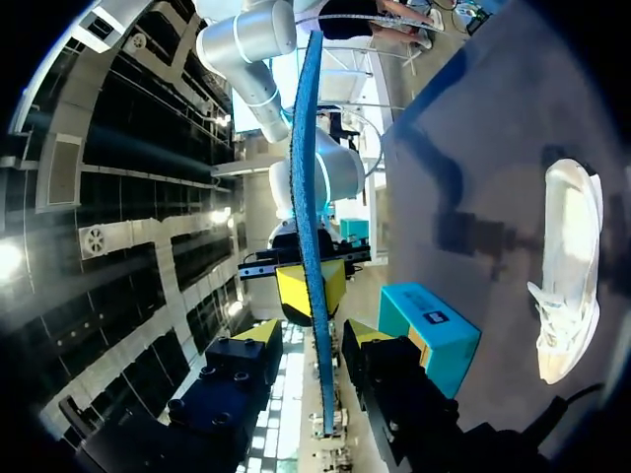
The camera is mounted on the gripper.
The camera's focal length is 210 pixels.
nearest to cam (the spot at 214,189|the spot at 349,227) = The spot at 349,227
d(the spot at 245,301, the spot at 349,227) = 7.82 m
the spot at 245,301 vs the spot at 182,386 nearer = The spot at 182,386
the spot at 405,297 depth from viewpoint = 0.56 m
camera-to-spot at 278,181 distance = 0.35 m
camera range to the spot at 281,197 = 0.36 m
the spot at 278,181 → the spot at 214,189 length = 7.49 m
